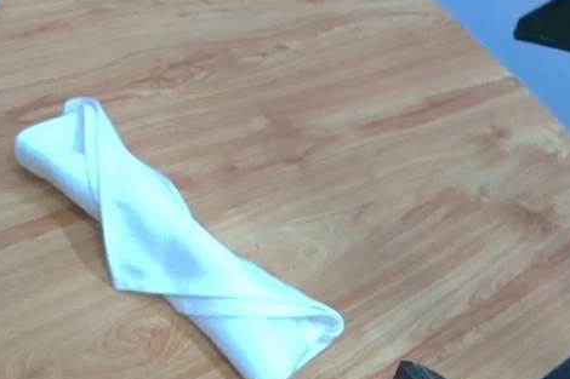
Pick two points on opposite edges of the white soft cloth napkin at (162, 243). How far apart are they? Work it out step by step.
True size ≈ 23.7 cm
Edge pixels: (30, 127), (301, 365)
Size in pixels = √((301 - 30)² + (365 - 127)²) = 361 px
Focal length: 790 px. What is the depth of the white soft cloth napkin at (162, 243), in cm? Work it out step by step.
Depth = focal length × true size / size in pixels = 790 × 23.7 / 361 = 51.9 cm
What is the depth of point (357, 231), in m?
0.620
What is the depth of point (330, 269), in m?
0.587
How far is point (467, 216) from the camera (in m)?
0.677
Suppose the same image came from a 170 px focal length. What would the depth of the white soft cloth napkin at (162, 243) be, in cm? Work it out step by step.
Depth = focal length × true size / size in pixels = 170 × 23.7 / 361 = 11.2 cm
